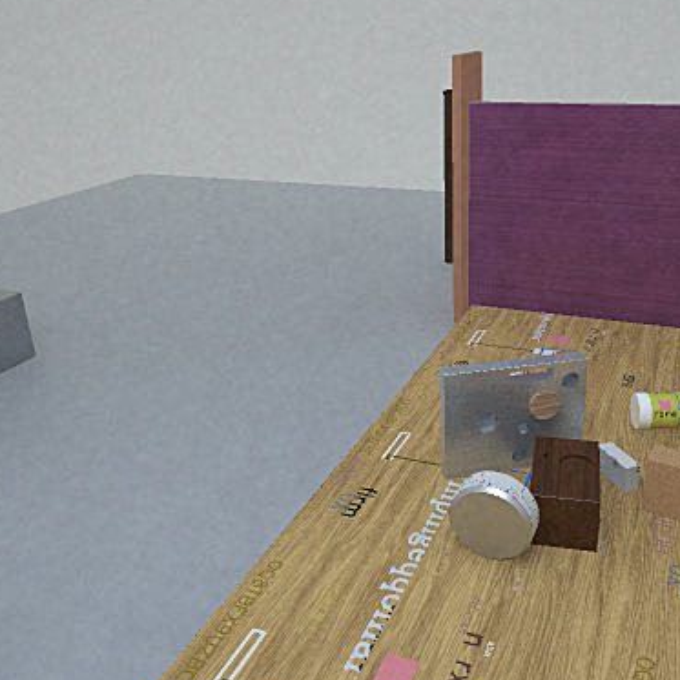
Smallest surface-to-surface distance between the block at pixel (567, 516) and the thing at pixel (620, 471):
0.8 inches
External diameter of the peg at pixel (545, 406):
1.4 inches
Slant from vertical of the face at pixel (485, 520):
0°
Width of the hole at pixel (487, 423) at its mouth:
1.0 inches
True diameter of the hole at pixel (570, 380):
0.8 inches
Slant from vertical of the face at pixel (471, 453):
0°
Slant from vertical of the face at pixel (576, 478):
85°
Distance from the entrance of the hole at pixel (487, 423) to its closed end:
0.4 inches
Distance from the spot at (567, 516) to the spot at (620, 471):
5.0 inches
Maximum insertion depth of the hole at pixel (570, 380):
0.6 inches
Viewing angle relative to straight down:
66°
